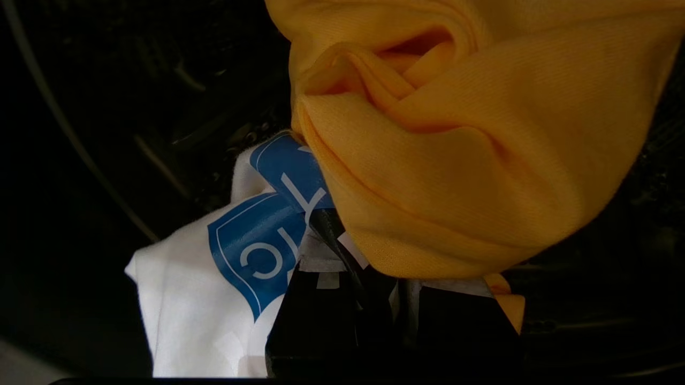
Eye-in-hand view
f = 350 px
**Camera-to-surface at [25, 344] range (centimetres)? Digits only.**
20.7

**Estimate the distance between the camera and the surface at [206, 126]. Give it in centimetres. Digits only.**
40.7

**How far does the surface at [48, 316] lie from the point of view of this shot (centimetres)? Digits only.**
21.3

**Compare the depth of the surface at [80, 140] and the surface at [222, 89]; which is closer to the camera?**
surface at [80, 140]

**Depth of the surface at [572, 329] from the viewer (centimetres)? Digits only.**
25.7

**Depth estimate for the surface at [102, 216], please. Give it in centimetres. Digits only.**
24.7

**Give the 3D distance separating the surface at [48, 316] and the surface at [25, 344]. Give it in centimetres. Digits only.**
1.8

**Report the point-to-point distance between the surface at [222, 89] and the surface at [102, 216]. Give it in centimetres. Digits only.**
24.5

